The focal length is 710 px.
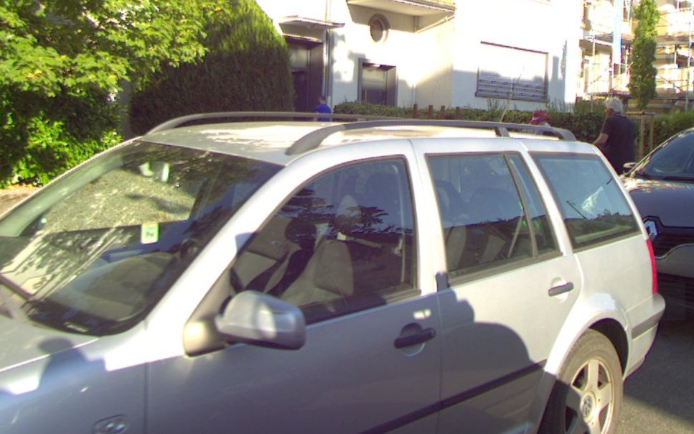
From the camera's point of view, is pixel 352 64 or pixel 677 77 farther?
pixel 677 77

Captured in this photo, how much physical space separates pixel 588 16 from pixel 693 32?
3699mm

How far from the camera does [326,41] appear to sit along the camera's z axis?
17704 millimetres

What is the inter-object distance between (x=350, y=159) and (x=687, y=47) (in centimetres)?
2968

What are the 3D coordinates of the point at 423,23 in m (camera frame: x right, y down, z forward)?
(2.12, -5.23, 19.69)

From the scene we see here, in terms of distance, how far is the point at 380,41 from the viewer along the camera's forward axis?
18958 millimetres

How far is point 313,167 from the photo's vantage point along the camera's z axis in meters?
2.27

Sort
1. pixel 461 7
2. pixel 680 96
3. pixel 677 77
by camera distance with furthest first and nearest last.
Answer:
pixel 680 96
pixel 677 77
pixel 461 7

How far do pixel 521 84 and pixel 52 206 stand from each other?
19757 mm

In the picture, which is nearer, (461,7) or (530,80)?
(461,7)

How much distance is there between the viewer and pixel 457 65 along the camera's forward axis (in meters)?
19.1

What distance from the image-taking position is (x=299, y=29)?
17004 millimetres

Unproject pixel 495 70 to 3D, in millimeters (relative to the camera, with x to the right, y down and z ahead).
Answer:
(4260, -4079, 20403)

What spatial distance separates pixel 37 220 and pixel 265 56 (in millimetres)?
10066

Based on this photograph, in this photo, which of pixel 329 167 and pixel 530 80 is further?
pixel 530 80

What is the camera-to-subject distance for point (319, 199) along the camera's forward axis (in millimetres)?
3206

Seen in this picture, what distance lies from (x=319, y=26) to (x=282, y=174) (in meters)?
15.9

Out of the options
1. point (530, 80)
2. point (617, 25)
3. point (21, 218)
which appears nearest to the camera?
point (21, 218)

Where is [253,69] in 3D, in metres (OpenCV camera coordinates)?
(-1.65, -2.51, 12.34)

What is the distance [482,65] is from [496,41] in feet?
3.03

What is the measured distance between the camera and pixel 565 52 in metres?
22.6

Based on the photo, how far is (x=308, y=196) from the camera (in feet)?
10.4

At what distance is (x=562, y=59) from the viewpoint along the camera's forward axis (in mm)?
22466
